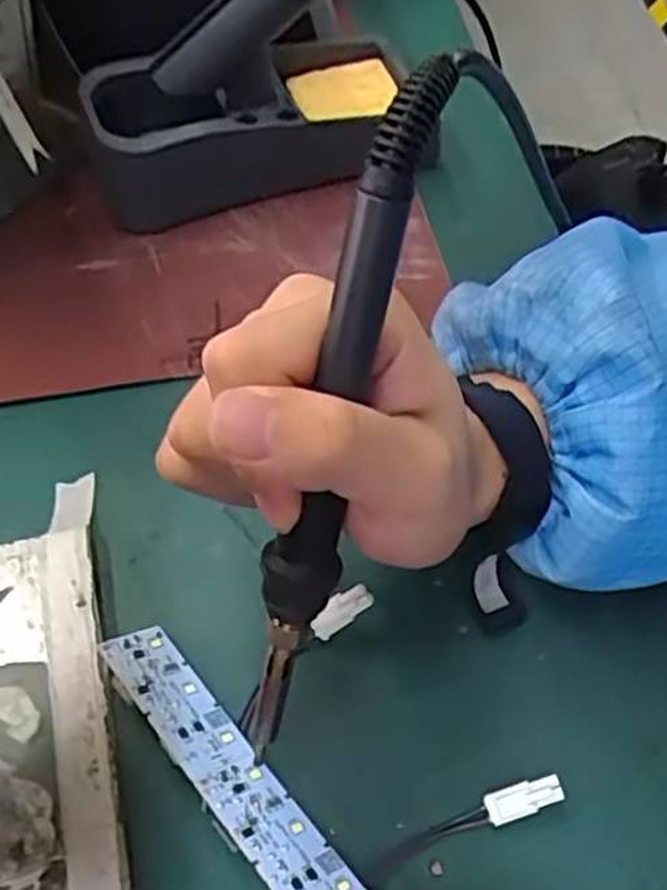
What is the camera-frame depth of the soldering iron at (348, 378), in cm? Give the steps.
Opposite edges: (426, 61), (257, 758)
Real span across the view ~ 18.9 cm
Apparent span = sqrt((426 - 257)**2 + (758 - 61)**2) = 717 px
Focal length ~ 820 px
Depth = focal length * real span / apparent span = 820 * 18.9 / 717 = 21.6 cm
